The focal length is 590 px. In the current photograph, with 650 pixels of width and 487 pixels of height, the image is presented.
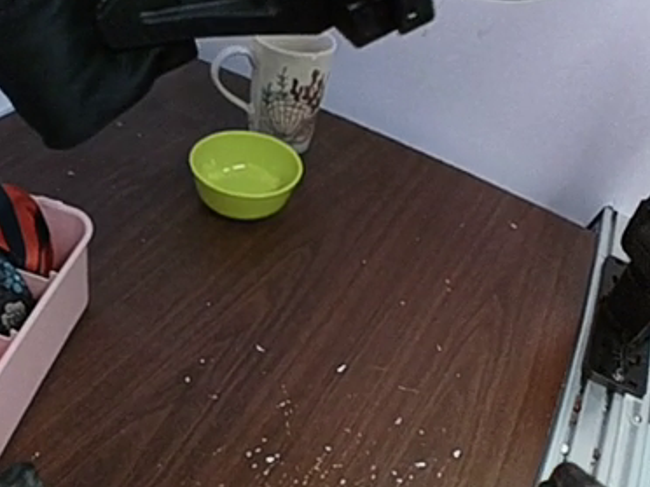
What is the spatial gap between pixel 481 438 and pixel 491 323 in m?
0.132

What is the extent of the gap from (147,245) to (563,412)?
0.410 metres

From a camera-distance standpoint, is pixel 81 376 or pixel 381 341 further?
pixel 381 341

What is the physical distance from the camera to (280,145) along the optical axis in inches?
24.12

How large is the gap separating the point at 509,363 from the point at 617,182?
358 millimetres

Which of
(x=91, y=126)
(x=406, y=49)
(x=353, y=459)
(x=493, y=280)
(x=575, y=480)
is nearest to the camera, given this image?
(x=575, y=480)

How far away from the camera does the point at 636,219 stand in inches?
19.78

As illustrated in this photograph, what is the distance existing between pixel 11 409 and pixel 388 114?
64.5 centimetres

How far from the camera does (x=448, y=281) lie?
57.9 centimetres

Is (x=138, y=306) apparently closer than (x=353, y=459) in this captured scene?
No

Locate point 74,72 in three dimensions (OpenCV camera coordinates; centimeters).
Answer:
(-8.0, -5.4, 17.0)

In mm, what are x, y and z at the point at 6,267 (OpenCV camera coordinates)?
(-231, 21, 385)

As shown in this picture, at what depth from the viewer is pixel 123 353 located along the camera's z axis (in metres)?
0.443

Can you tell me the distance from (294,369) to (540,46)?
499 millimetres

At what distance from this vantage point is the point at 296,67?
603 mm

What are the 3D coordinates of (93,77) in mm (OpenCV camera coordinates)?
(-75, -54, 176)

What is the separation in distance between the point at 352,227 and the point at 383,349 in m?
0.160

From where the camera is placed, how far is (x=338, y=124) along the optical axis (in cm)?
76.8

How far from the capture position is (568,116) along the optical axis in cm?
70.6

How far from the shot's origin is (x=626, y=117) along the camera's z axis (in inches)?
26.36

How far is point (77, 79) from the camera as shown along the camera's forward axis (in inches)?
6.78

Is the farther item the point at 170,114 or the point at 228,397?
the point at 170,114

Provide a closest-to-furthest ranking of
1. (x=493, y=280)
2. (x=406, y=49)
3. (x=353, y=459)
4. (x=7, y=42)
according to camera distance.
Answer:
(x=7, y=42) → (x=353, y=459) → (x=493, y=280) → (x=406, y=49)
